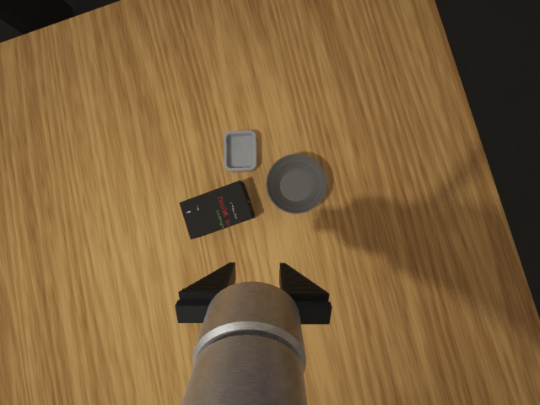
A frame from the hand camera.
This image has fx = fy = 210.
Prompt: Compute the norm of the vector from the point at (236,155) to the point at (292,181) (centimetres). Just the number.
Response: 11

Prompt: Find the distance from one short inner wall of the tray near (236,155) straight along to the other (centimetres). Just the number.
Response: 6

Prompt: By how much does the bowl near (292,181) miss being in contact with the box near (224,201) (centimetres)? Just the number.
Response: 4

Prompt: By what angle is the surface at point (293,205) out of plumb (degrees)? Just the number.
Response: 41

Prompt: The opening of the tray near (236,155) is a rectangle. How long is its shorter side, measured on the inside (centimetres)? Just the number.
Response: 5

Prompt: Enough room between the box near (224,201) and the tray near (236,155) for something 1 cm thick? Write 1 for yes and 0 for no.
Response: 1

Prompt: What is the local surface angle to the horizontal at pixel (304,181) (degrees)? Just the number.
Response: 0

